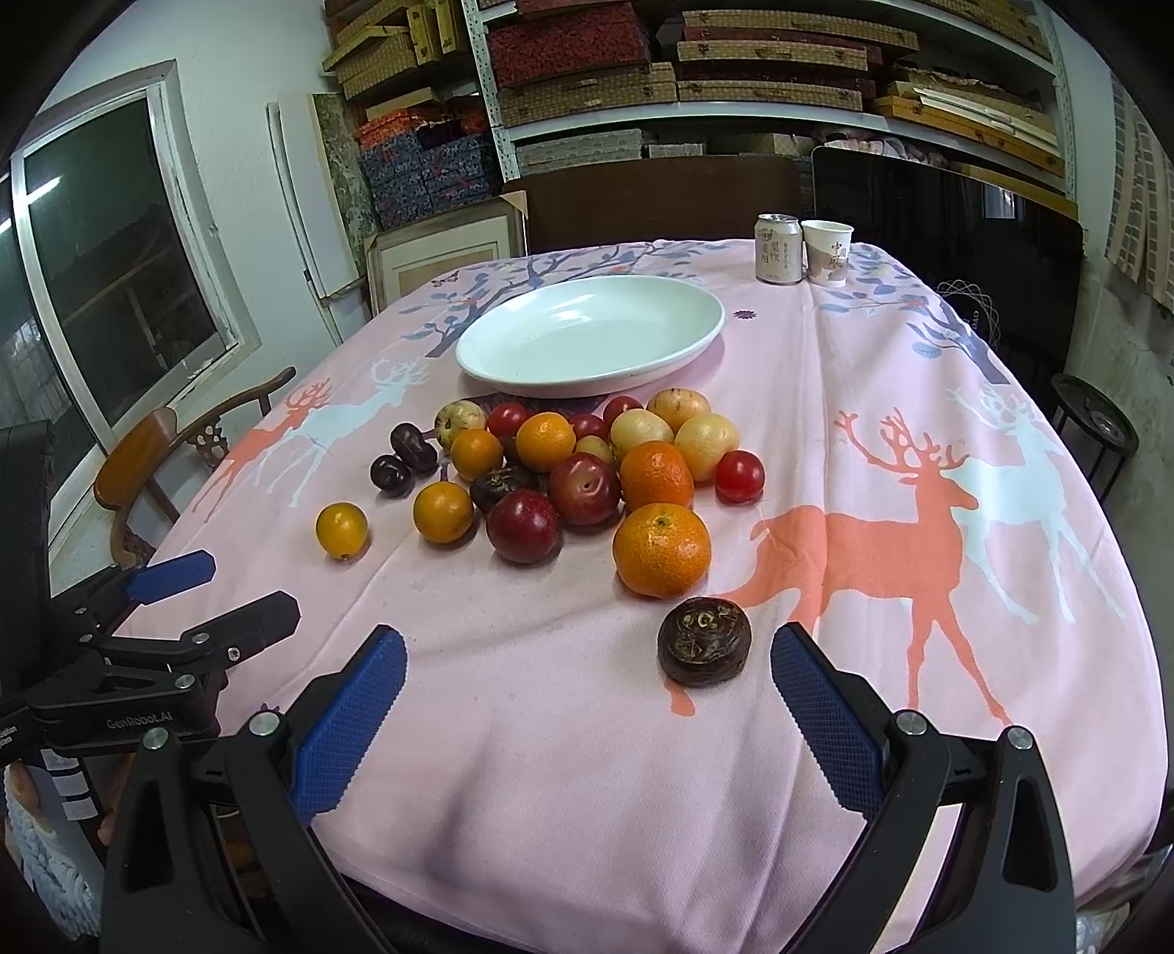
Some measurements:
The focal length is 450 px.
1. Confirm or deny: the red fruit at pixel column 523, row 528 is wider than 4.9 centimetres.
no
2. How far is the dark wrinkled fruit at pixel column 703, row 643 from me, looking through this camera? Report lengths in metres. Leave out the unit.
0.176
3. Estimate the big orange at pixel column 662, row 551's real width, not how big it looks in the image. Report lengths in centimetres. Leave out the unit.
4.6
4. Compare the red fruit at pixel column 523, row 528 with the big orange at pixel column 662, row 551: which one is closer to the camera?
big orange
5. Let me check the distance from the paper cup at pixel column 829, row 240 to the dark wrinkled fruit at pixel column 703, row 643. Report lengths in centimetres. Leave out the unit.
53.7
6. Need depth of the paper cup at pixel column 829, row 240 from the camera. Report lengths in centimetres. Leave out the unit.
44.3
